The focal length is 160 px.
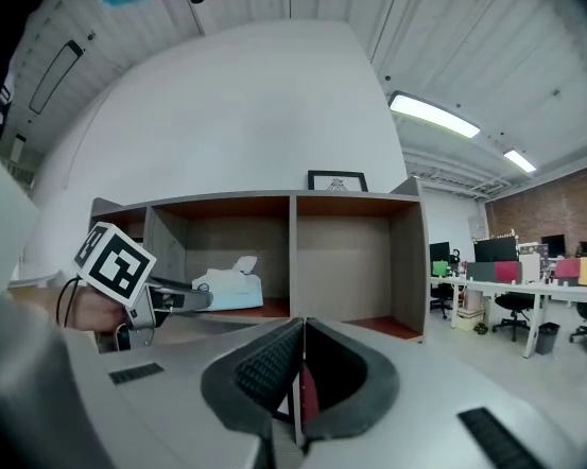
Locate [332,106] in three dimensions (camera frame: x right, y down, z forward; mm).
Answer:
(123, -432, 451)

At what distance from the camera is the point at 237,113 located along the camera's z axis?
1.502 feet

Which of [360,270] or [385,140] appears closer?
[360,270]

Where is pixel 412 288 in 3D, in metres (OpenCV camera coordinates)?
(0.247, 0.111, 0.273)

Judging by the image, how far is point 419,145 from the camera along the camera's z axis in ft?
6.402

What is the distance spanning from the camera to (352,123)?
43.8 cm

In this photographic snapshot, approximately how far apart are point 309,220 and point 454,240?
4456mm

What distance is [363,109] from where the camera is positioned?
1.470ft

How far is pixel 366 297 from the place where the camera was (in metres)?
0.357

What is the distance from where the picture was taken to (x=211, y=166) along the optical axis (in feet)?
1.406

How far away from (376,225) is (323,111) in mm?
400

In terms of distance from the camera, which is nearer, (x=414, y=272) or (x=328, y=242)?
(x=414, y=272)

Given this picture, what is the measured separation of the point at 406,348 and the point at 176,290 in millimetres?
263

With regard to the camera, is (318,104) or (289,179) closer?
(289,179)

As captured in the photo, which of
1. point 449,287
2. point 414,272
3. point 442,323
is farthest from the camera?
point 449,287

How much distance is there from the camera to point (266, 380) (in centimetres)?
6.4

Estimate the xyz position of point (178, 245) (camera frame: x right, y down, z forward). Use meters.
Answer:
(-0.297, 0.026, 0.371)

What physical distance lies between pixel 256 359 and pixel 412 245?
348 mm

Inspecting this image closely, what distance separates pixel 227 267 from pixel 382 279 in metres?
0.395

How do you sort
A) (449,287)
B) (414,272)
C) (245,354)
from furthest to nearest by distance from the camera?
1. (449,287)
2. (414,272)
3. (245,354)

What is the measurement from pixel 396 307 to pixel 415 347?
351 millimetres

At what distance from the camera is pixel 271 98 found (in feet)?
1.522

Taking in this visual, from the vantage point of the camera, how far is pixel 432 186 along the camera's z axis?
277.8 cm
